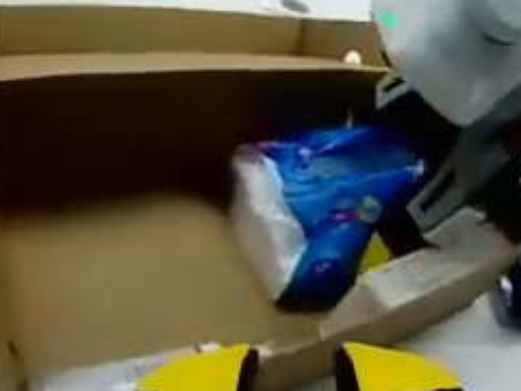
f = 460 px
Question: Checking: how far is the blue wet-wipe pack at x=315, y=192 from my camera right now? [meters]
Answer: About 0.26 meters

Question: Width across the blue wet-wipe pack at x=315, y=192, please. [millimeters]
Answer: About 95 millimeters

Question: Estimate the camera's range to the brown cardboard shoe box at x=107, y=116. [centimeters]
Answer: About 24 centimeters

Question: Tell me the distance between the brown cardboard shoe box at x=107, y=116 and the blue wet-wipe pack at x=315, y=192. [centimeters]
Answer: About 12 centimeters

